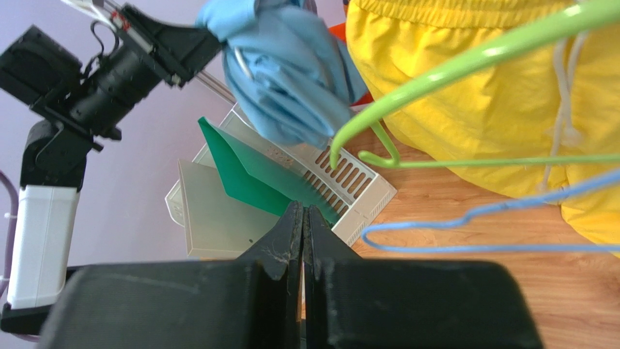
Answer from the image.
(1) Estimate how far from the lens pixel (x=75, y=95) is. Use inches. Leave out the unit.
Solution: 13.8
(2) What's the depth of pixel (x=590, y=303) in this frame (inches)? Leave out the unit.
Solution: 16.1
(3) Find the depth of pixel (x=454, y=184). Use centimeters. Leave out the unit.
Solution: 58.2
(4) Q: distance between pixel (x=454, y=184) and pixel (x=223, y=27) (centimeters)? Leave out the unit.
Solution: 47.3
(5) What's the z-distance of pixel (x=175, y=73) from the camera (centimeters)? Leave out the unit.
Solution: 37.2
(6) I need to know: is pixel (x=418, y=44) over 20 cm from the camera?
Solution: Yes.
